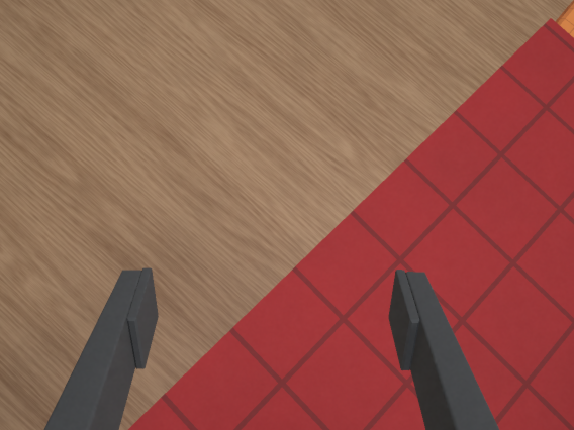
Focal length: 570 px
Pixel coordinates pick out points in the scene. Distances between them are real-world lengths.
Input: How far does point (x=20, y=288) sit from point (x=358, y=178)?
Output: Between point (x=358, y=178) and point (x=20, y=288), the distance is 57.8 cm.
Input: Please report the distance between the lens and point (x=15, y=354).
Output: From the look of it, point (x=15, y=354) is 84.8 cm from the camera.
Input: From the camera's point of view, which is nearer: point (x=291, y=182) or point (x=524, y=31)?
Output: In the depth comparison of point (x=291, y=182) and point (x=524, y=31), the closer one is point (x=291, y=182).
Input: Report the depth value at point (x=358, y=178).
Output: Seen from the camera, point (x=358, y=178) lies at a depth of 99.7 cm.
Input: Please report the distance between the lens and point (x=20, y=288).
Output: Point (x=20, y=288) lies at roughly 87.5 cm from the camera.
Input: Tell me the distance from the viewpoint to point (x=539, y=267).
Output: Point (x=539, y=267) sits 29.3 cm from the camera.
